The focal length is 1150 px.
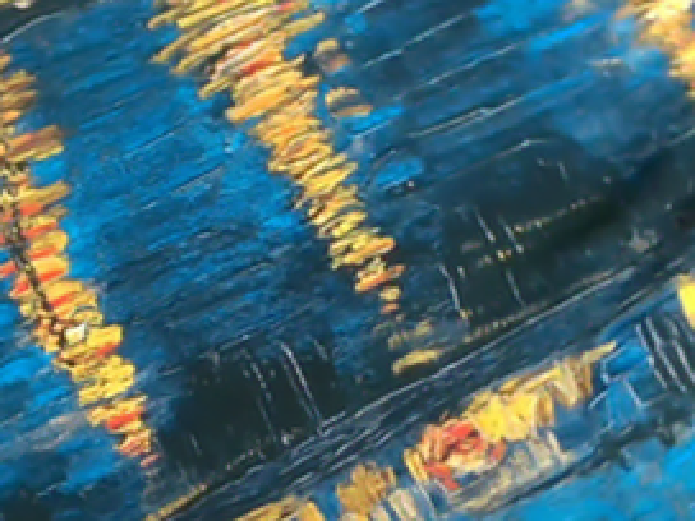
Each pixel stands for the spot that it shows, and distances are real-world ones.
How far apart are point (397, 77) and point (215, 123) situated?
0.070 m

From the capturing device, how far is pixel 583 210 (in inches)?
17.39

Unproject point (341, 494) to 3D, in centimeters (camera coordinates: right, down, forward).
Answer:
(-0.2, 9.0, 44.1)

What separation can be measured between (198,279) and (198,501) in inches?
3.39

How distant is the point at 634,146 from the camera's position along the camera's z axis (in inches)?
17.40

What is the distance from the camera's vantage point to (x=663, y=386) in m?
0.446

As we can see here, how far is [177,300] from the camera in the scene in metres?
0.438

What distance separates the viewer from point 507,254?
0.442 m

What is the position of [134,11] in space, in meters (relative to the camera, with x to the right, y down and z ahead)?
(-0.081, -0.095, 0.438)

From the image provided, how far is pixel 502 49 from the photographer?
17.41 inches

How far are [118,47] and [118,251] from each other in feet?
0.255

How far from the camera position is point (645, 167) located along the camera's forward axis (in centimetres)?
44.2

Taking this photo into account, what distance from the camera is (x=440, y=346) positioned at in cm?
44.1

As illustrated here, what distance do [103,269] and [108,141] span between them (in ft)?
0.161

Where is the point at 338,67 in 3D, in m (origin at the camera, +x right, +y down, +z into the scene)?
(-0.004, -0.073, 0.440)

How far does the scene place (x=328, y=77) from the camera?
17.34 inches

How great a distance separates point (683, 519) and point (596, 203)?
0.124 m

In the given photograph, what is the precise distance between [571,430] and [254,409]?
4.71 inches
